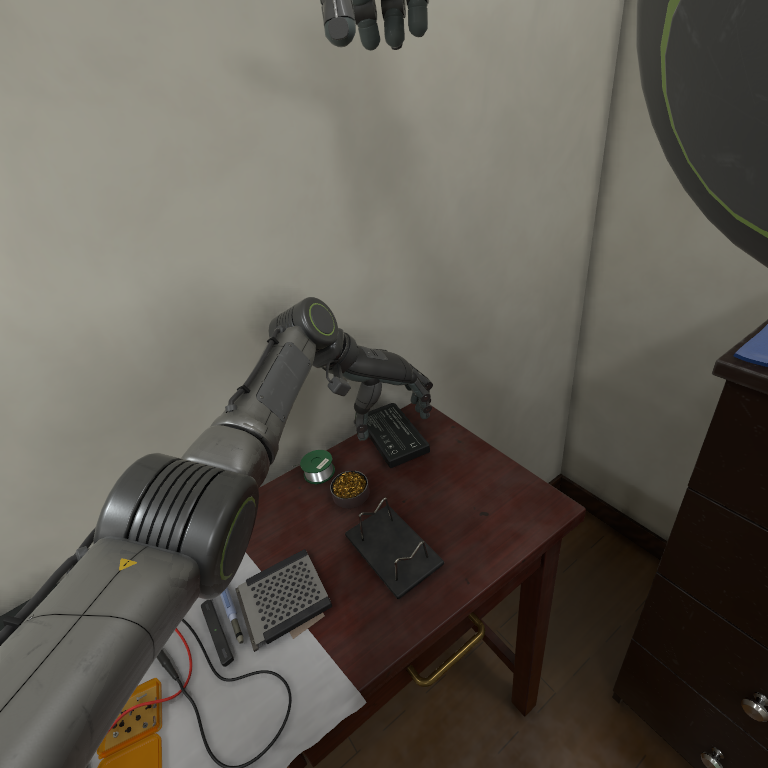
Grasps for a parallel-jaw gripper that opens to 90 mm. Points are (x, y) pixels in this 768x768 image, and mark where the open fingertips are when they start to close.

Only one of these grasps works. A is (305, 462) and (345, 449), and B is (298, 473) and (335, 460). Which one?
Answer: B

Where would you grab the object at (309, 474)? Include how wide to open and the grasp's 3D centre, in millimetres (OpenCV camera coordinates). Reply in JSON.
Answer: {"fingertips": [[297, 477], [339, 463]], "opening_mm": 73, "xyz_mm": [-112, 147, 782]}

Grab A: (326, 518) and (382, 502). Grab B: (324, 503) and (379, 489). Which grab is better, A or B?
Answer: B

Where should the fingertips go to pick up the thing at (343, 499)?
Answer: [[326, 498], [375, 485]]

